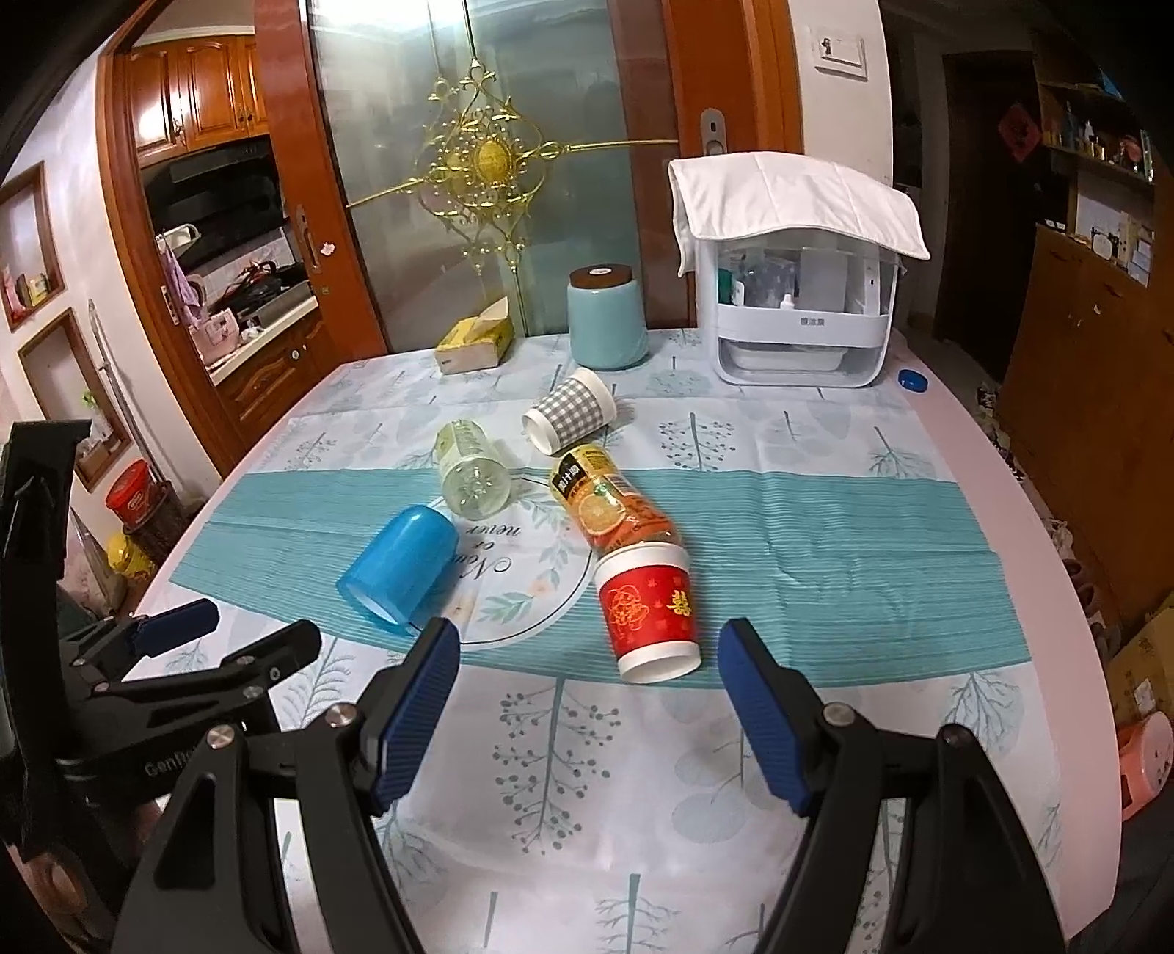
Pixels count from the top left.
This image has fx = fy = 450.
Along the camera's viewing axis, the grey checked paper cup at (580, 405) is 46cm out.
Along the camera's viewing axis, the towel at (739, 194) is 37cm out.
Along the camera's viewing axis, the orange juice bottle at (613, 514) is 33cm out.
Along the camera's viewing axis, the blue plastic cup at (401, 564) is 33cm out.
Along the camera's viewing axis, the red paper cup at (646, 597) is 27cm out.
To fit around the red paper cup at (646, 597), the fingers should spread 6cm.
